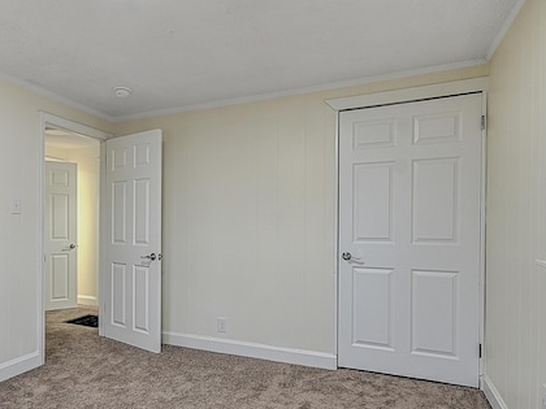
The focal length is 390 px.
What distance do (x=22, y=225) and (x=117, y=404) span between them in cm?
154

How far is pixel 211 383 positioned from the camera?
2695 mm

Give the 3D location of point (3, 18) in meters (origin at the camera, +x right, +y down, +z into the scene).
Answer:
(-1.44, -0.99, 1.98)

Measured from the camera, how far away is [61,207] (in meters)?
4.96

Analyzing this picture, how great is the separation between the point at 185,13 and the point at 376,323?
247cm

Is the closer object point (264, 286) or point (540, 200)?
point (540, 200)

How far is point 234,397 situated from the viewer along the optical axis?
8.15ft

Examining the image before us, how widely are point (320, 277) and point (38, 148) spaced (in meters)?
2.48

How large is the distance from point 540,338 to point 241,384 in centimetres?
178

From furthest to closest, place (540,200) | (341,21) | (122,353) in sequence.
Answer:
1. (122,353)
2. (341,21)
3. (540,200)

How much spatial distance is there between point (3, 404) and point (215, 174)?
2324 mm

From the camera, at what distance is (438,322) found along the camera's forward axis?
9.53ft

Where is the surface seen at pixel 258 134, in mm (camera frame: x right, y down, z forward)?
(-142, -594, 3402)

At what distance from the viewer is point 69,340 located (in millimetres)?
3553

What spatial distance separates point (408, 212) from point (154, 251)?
82.0 inches

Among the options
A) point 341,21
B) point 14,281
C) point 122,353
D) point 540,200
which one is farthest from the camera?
point 122,353

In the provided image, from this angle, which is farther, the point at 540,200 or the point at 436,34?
the point at 436,34

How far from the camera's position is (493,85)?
2713 mm

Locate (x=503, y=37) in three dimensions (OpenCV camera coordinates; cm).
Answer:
(128, -94, 245)

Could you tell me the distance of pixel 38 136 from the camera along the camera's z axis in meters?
2.97

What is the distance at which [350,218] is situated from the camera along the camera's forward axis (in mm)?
3129

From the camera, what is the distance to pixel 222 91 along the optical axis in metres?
3.27
